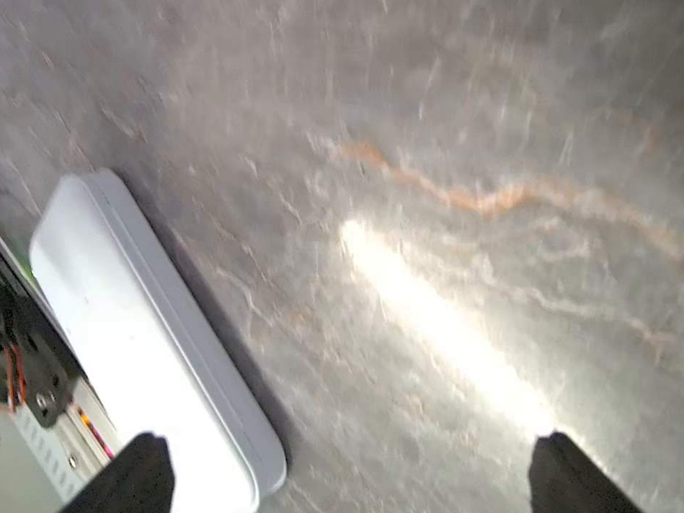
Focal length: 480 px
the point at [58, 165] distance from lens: 31.8cm.
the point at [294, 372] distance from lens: 25.6cm.
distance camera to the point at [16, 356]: 38.7cm.
